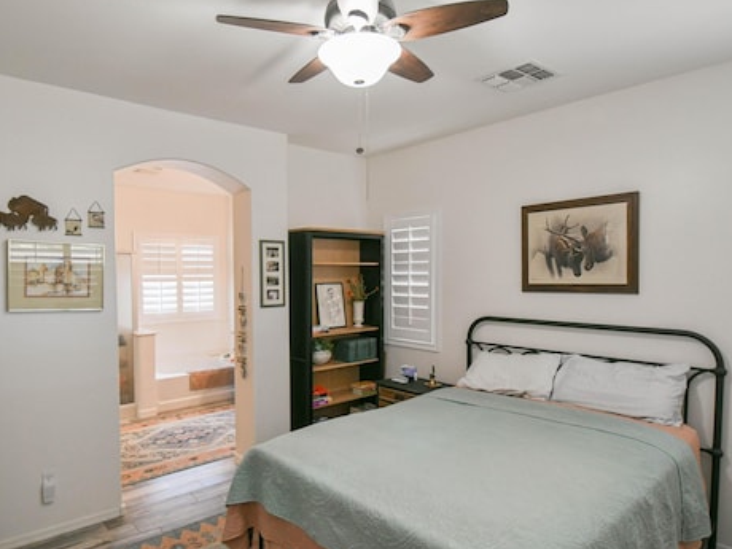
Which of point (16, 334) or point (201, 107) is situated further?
point (201, 107)

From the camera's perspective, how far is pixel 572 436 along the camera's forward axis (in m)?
2.53

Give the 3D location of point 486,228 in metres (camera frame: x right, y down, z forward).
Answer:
(0.97, -0.37, 3.93)

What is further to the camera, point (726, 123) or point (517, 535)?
point (726, 123)

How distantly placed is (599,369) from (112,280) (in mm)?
3244

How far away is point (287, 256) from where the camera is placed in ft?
13.5

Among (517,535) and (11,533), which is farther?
(11,533)

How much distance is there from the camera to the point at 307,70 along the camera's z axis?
2.19 metres

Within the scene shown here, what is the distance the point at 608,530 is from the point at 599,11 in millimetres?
2165

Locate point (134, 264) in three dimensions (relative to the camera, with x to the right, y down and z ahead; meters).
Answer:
(-2.89, -0.11, 5.92)

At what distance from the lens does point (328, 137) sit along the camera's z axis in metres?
4.14

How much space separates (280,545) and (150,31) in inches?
100

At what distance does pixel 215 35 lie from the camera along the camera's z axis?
2.37m

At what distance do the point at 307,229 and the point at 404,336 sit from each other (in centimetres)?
138

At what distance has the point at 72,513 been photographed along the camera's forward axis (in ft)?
9.90

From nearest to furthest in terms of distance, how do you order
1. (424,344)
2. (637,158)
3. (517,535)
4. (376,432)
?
1. (517,535)
2. (376,432)
3. (637,158)
4. (424,344)

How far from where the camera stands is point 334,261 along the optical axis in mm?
4578

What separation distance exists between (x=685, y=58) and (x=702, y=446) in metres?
2.19

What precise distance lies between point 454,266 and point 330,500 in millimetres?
2558

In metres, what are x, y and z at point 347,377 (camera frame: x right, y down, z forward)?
(-0.19, 1.03, 4.73)

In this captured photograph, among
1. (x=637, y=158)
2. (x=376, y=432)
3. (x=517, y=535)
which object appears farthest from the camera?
(x=637, y=158)

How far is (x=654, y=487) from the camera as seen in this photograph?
2089mm

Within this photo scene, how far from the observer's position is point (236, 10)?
218 cm
